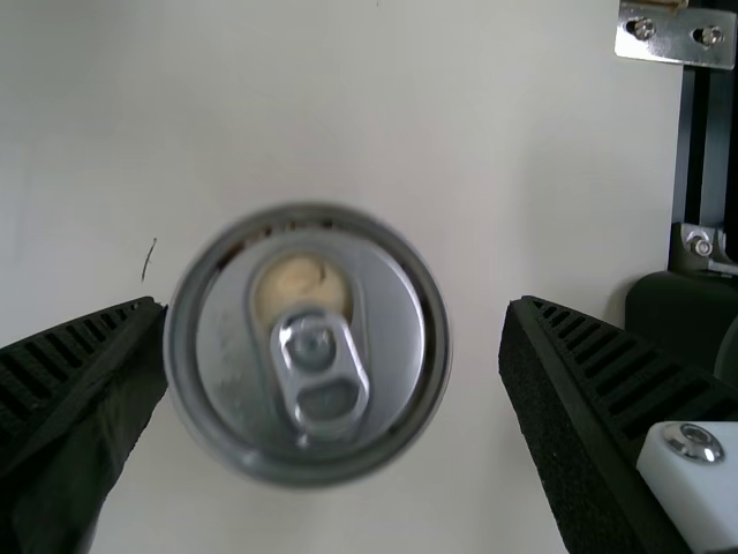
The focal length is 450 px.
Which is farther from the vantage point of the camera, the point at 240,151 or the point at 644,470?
the point at 240,151

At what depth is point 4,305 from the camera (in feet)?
0.75

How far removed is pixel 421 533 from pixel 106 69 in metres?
0.30

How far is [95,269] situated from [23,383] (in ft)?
0.57

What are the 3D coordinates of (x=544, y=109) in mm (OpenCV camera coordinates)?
(97, -89, 247)

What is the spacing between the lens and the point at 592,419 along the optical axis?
76 millimetres

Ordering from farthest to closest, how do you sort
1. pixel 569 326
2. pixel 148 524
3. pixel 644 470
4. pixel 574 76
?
pixel 574 76 > pixel 148 524 > pixel 569 326 > pixel 644 470

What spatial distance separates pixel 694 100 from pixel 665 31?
4.3cm

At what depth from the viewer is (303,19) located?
0.800 ft

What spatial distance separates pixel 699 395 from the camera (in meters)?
0.08

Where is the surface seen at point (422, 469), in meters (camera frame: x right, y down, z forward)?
(0.028, 0.104, 0.234)

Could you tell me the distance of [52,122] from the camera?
0.773 ft

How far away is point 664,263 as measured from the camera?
0.24 m

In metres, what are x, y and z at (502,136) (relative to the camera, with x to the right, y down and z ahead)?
(0.073, -0.073, 0.245)

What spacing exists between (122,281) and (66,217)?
45 millimetres

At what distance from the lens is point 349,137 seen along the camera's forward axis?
24.2cm

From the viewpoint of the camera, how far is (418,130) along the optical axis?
243mm

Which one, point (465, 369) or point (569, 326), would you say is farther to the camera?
point (465, 369)

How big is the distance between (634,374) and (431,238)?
163 millimetres

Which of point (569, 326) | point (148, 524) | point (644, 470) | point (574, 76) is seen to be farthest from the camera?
point (574, 76)

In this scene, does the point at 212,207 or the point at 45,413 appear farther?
the point at 212,207

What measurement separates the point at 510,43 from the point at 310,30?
0.363ft

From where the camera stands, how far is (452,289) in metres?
0.24
